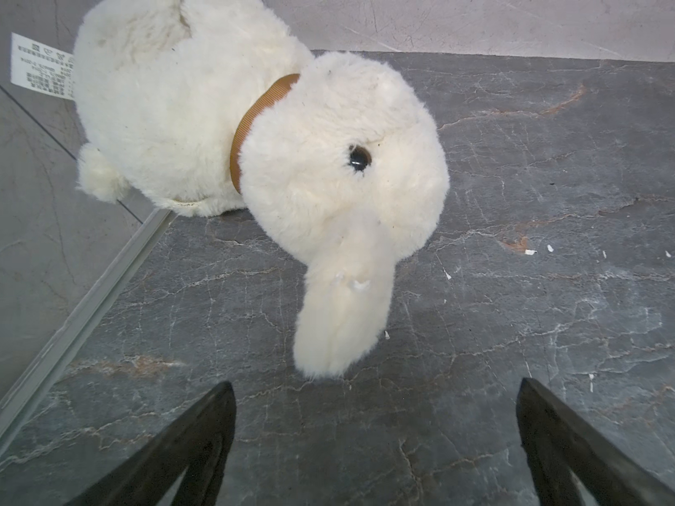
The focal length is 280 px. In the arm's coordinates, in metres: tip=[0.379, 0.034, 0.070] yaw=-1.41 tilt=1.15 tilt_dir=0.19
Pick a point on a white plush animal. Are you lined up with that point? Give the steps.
White plush animal: at (336, 167)
Spot straight below the gripper: (380, 434)
Offset right in the picture ≈ -0.017 m
Offset up in the picture ≈ 0.090 m
Picture right, in the arm's axes = (cos(yaw), sin(yaw)) = (cos(-1.41), sin(-1.41)) = (0.160, -0.987)
Picture up, in the arm's axes = (-sin(yaw), cos(yaw)) = (0.987, 0.160)
Move = offset right * picture right + offset up * picture up = -0.017 * (0.160, -0.987) + 0.090 * (0.987, 0.160) = (0.086, 0.031) m
New position = tip + move = (0.379, 0.034) + (0.086, 0.031) = (0.465, 0.065) m
Distance to move = sqrt(0.086^2 + 0.031^2) = 0.091 m
Lined up (within 0.02 m)? 0.091 >= 0.02, so no
